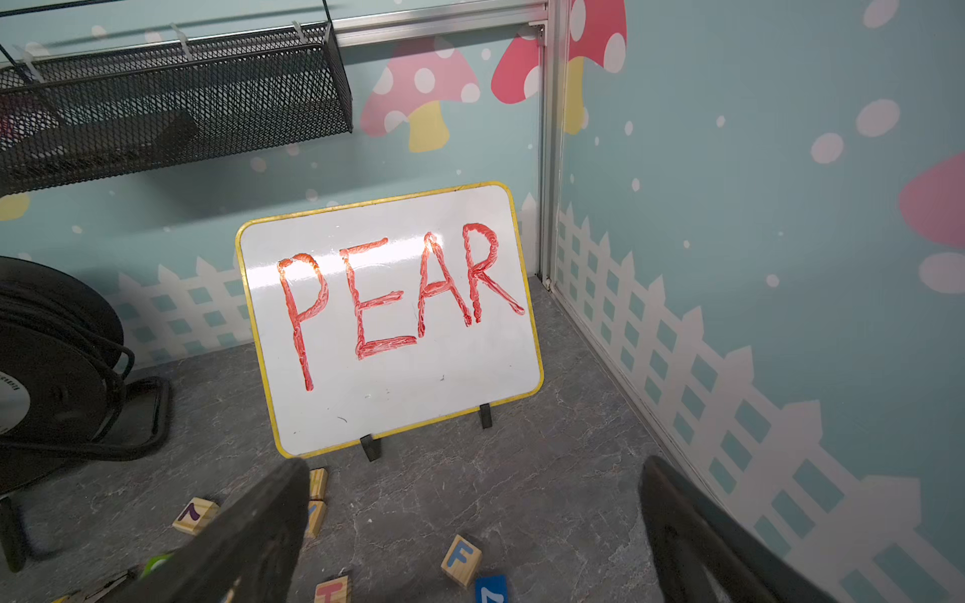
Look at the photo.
is a 70 cm opening between the fingers wide enough for the whiteboard located at (390, 375)?
[A] No
[B] Yes
Answer:
[B] Yes
in the picture, is the whiteboard located at (390, 375) down or up relative to the block located at (464, 558)?
[A] up
[B] down
Answer:
[A] up
